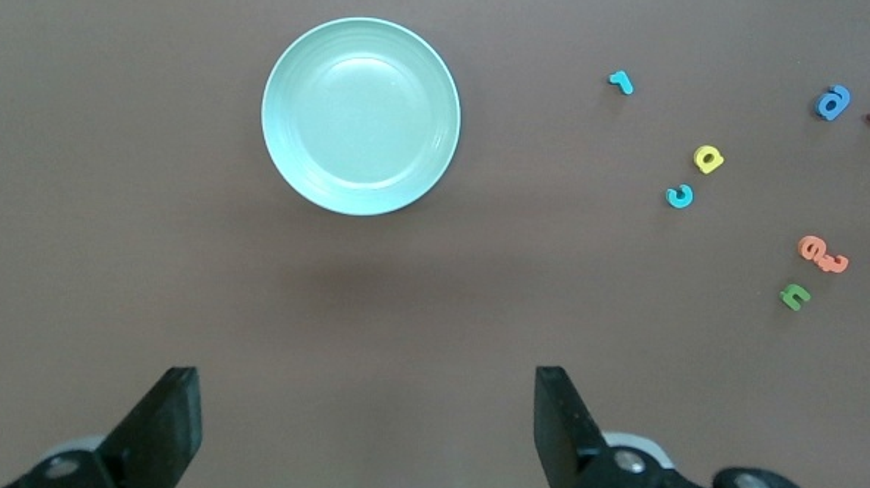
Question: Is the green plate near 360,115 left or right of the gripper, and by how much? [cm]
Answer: left 3.7 centimeters

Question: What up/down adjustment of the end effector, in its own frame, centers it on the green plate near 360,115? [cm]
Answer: up 7.6 centimeters

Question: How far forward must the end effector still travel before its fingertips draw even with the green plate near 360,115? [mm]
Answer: roughly 430 millimeters

